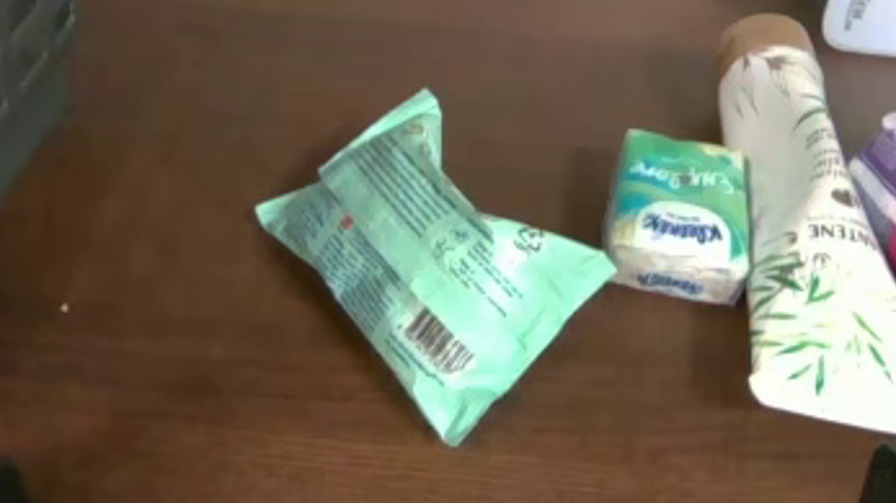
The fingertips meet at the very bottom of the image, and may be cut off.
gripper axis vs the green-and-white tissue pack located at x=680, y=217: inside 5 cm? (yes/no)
No.
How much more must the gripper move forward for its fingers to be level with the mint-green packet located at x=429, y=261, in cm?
17.1 cm ahead.
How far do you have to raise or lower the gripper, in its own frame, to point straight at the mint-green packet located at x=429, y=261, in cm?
Shift 6.9 cm down.
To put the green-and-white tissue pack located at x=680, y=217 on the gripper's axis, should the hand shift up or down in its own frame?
Move down.
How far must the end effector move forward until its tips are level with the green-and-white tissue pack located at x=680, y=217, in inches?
8.5 in or so.
